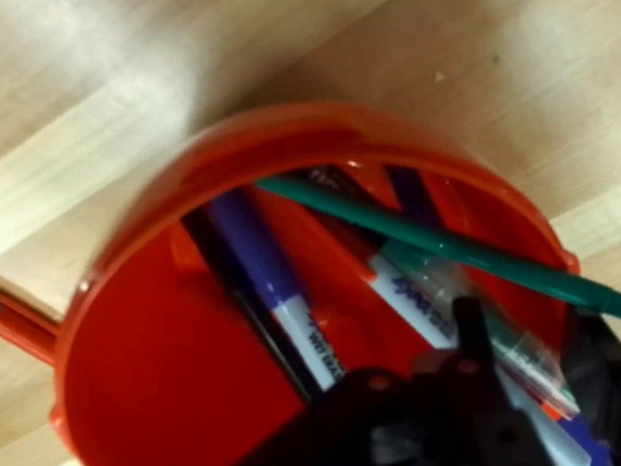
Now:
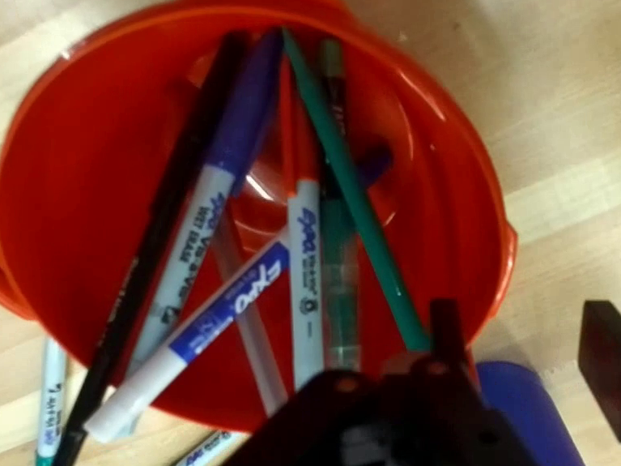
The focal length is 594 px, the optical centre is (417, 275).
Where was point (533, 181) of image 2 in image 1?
[584, 200]
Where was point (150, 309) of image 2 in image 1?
moved
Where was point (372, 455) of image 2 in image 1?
on the gripper
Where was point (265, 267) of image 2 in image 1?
moved
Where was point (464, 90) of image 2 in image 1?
[507, 121]
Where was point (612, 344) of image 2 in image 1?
on the gripper
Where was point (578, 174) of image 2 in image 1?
out of view
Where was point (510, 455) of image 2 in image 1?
on the gripper
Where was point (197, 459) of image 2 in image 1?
out of view
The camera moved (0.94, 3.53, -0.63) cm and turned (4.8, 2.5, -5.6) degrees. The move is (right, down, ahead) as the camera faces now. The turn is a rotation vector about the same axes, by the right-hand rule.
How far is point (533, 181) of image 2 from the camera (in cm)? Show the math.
In image 1: (584, 200)
Lens distortion: small
Corrected for the turn = (584, 200) rotated by (-4.8, -2.5, 5.6) degrees = (559, 266)
Parallax in y = 266 - 181 = 85 px
Pixels from centre = 266 - 275 = -9 px
Depth = (focal length · move down - pixels from centre · move ahead) / parallax = (594 · 3.53 - (-9) · (-0.63)) / 85 = (2096.82 - 5.67) / 85 = 2091.15 / 85 = 24.6 cm
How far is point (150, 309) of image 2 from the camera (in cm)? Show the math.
In image 1: it moved, so can't triangulate
Estimated depth ≈ 18.6 cm
